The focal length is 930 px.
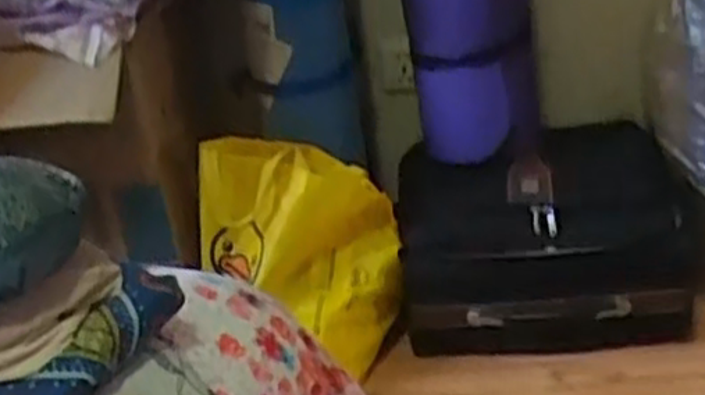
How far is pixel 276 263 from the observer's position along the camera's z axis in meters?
1.552

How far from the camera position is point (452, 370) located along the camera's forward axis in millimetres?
1452

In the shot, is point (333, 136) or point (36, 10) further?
point (333, 136)

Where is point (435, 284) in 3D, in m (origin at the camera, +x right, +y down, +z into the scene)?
(0.129, 0.135, 1.437)

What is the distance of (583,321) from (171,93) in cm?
74.0

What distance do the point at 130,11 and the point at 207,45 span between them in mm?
180

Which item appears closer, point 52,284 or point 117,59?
point 52,284

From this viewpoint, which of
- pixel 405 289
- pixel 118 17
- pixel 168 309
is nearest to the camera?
pixel 168 309

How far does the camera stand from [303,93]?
5.173ft

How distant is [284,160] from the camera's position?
55.28 inches

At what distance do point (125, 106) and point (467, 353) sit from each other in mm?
655

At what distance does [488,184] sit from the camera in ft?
4.740

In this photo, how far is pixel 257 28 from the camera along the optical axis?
1431 mm

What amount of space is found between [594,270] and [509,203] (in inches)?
6.46

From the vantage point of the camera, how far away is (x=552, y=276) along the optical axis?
1.391m

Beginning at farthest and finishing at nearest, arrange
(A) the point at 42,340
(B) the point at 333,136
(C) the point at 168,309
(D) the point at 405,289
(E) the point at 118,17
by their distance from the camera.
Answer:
1. (B) the point at 333,136
2. (D) the point at 405,289
3. (E) the point at 118,17
4. (C) the point at 168,309
5. (A) the point at 42,340

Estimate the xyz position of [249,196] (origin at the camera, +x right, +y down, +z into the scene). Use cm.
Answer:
(-16.2, -0.1, 146.2)

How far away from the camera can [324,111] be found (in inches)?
64.59

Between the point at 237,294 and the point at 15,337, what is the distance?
0.255 meters

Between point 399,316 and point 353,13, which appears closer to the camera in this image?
point 399,316

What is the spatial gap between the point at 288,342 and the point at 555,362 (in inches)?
27.84

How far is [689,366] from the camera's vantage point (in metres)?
1.405

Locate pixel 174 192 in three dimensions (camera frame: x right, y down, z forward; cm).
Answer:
(-28.0, -0.8, 145.8)
